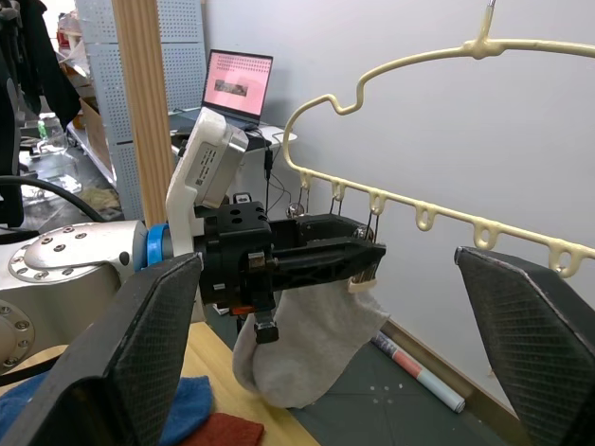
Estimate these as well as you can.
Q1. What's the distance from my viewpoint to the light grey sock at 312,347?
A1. ~343mm

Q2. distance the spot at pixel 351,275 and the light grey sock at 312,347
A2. ~145mm

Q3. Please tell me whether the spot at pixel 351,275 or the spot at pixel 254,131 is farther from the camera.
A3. The spot at pixel 254,131

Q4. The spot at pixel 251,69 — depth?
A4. ~1274mm

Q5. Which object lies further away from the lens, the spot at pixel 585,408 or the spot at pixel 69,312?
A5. The spot at pixel 69,312

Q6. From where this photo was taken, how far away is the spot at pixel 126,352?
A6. ~62mm

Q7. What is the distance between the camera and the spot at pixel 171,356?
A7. ~81mm

